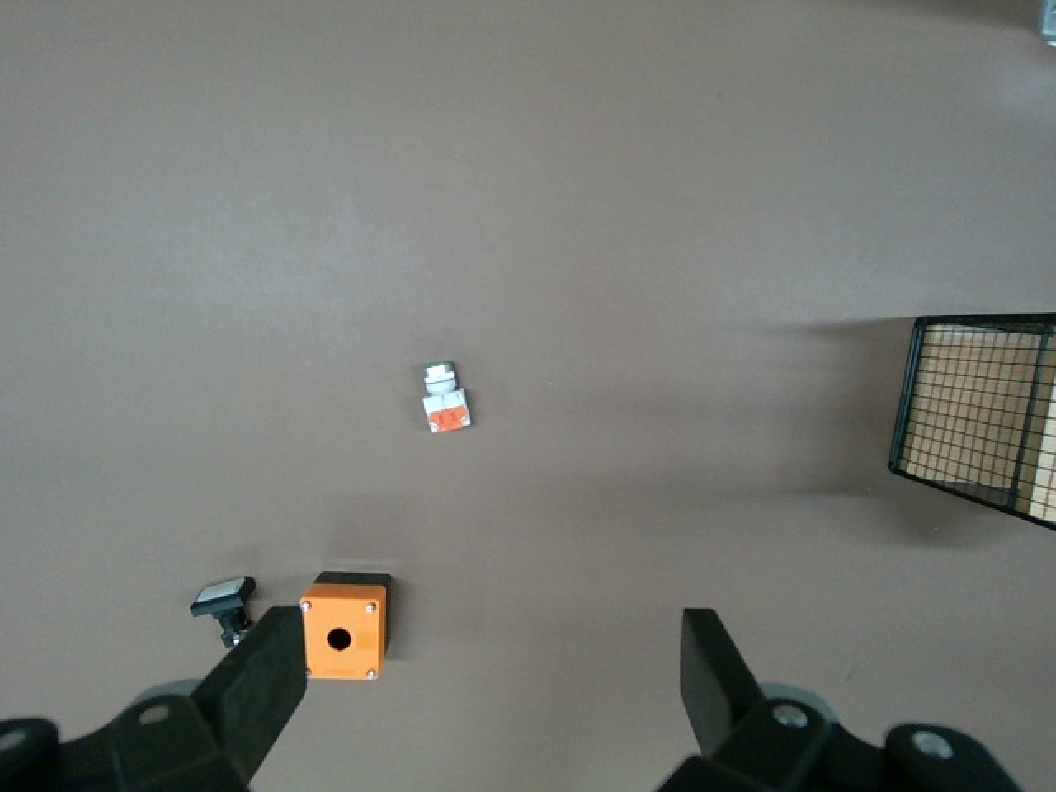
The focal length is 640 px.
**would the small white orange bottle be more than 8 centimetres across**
nope

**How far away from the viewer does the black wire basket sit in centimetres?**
The range from the camera to the black wire basket is 54.7 centimetres.

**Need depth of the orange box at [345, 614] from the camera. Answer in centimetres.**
From the lens, the orange box at [345, 614] is about 57.6 centimetres away.

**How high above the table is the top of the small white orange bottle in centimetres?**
The top of the small white orange bottle is 2.4 centimetres above the table.

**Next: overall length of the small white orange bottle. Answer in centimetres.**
The actual length of the small white orange bottle is close to 6.3 centimetres.

